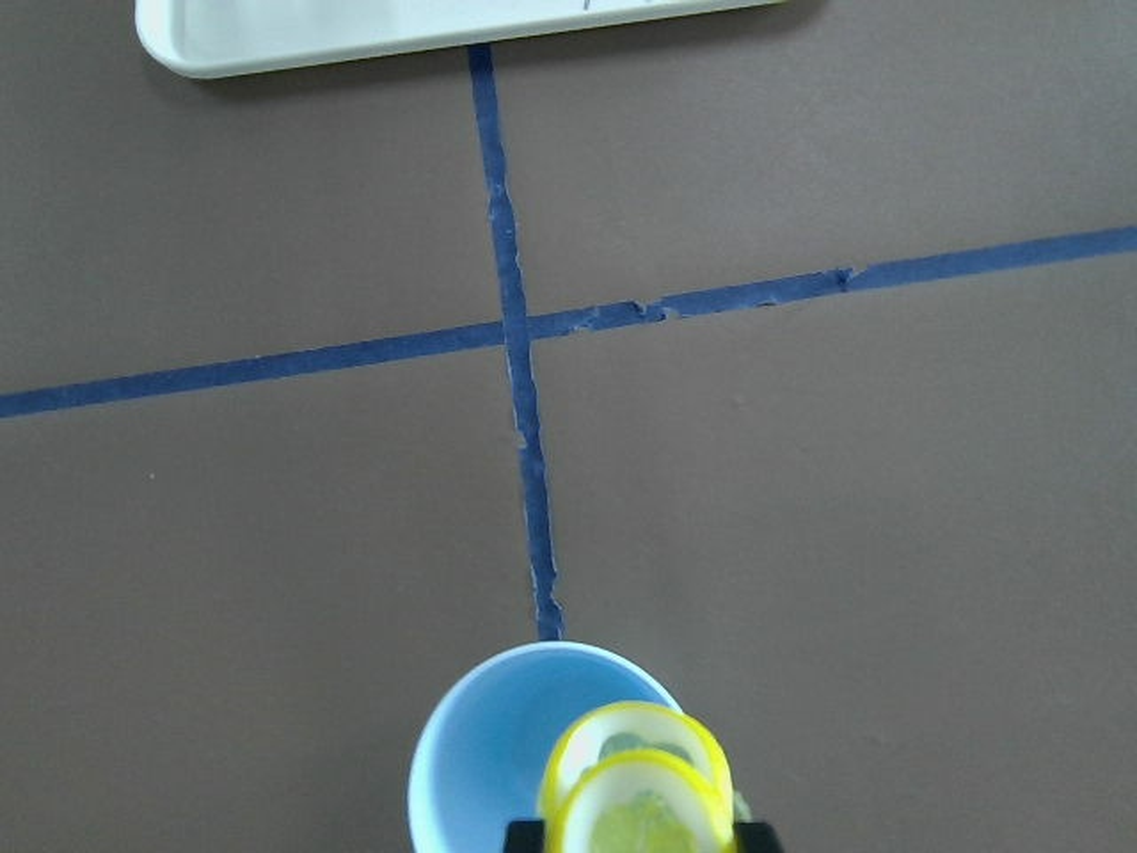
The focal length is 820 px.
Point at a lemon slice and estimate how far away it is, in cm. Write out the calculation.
Pixel: (642, 800)
Endpoints: (565, 801), (720, 801)
Size in pixels = 720 − 565 = 155 px
Real size ≈ 2.8 cm
Depth = focal length × real size / size in pixels = 820 × 2.8 / 155 = 14.8 cm
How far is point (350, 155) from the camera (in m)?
0.35
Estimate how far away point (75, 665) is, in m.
0.31
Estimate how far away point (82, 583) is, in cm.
31.9
